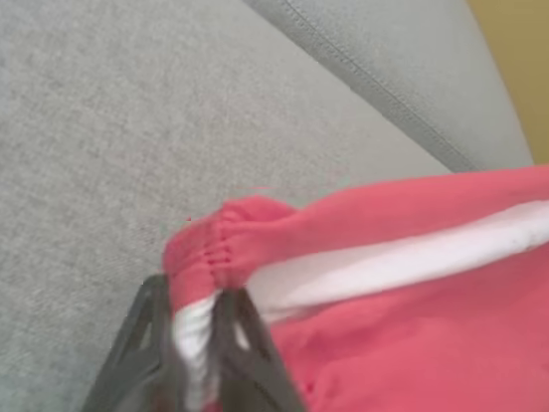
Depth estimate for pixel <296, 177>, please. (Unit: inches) Approx. 7.9 in
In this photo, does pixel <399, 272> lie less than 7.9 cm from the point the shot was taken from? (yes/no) No
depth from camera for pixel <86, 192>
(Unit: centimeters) Approx. 12.1 cm
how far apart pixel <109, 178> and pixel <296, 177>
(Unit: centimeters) Approx. 8.9 cm
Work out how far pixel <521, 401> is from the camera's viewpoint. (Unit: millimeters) Approx. 173 mm
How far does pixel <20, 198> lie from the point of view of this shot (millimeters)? Approx. 107 mm
